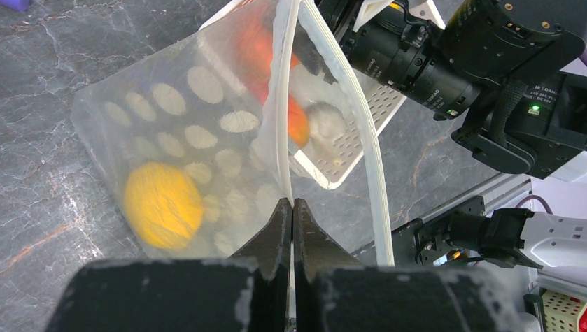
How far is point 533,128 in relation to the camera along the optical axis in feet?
0.71

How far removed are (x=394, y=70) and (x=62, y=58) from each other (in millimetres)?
301

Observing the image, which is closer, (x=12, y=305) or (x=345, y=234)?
(x=12, y=305)

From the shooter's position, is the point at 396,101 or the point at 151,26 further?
the point at 396,101

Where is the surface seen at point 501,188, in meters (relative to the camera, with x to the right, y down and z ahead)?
(0.450, 0.049, 0.644)

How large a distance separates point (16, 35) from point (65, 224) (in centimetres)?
17.3

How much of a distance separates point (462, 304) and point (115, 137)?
0.33m

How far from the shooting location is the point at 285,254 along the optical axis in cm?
8.2

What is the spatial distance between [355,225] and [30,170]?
1.272 feet

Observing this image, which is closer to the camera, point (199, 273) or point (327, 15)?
point (199, 273)

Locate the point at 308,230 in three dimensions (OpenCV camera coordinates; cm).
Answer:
(0.5, 2.2, 10.1)

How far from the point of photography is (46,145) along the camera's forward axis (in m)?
0.28

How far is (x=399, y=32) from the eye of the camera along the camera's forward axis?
0.740 feet

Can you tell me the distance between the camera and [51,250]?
0.28m

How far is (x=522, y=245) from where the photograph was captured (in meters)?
0.42

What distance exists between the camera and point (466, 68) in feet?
0.68

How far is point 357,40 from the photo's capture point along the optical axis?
0.23 metres

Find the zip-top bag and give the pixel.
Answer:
(171,131)
